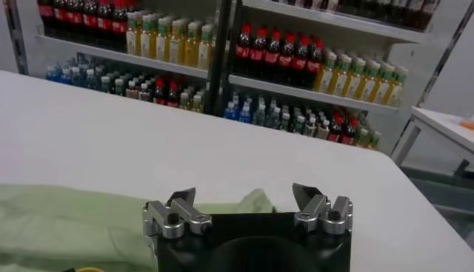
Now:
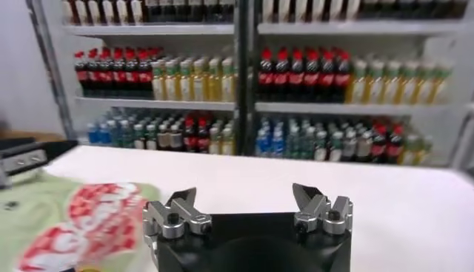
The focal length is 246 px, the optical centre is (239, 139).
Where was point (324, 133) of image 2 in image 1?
[289, 115]
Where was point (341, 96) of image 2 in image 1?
[310, 82]
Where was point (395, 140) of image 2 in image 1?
[351, 131]
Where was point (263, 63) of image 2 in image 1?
[242, 37]
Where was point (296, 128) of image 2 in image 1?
[264, 107]
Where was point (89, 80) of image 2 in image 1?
[53, 18]
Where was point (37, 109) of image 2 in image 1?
out of view
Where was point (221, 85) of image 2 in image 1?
[198, 50]
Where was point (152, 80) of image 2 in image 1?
[126, 31]
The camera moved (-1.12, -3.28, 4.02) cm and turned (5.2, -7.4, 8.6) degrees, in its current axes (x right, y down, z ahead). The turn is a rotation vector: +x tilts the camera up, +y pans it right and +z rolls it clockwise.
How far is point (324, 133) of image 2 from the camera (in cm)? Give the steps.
Same point in image 1: (289, 115)
Lens distortion: small
Corrected for the turn = (289, 115) rotated by (-5.2, 7.4, -8.6) degrees = (320, 127)
Parallax in y = 127 - 133 = -6 px, too small to triangulate
Depth by eye ~ 122.7 cm
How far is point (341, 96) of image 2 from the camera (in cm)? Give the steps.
Same point in image 1: (310, 82)
Lens distortion: small
Corrected for the turn = (310, 82) rotated by (-5.2, 7.4, -8.6) degrees = (336, 90)
Parallax in y = 90 - 96 = -6 px, too small to triangulate
Depth by eye ~ 118.3 cm
